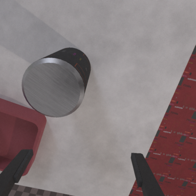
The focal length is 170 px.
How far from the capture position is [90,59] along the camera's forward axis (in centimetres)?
28.2

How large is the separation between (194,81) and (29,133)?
112.4cm

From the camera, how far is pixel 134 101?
308 millimetres

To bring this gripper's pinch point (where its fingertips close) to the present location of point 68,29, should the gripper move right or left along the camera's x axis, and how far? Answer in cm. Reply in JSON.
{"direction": "left", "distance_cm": 3.5}

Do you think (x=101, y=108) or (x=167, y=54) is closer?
(x=167, y=54)

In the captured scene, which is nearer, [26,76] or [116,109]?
[26,76]

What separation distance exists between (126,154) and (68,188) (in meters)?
0.165

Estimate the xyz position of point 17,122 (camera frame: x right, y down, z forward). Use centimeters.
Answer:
(-15.5, 4.8, 32.6)

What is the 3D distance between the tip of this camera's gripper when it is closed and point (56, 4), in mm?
227

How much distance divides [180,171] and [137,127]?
4.464 ft

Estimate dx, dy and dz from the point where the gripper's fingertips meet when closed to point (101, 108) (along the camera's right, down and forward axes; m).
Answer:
(0.019, -0.022, 0.188)

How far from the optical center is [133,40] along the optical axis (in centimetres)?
26.9

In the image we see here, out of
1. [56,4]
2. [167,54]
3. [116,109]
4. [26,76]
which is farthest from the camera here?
[116,109]

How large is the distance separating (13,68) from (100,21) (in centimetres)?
16.7

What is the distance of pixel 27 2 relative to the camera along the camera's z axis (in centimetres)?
25.3

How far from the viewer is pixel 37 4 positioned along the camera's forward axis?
0.830 feet

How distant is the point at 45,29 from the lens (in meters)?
0.266

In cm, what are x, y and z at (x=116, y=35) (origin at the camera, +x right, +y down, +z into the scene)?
(2.9, -9.8, 26.7)

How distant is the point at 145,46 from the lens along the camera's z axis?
272mm

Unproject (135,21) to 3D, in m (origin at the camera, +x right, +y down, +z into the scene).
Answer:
(0.057, -0.118, 0.259)

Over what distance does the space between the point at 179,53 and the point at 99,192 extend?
341 millimetres

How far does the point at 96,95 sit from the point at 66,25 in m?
0.125

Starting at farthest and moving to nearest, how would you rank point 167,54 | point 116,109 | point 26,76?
point 116,109, point 167,54, point 26,76

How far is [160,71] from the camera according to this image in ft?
0.942

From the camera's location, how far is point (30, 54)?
0.921 feet
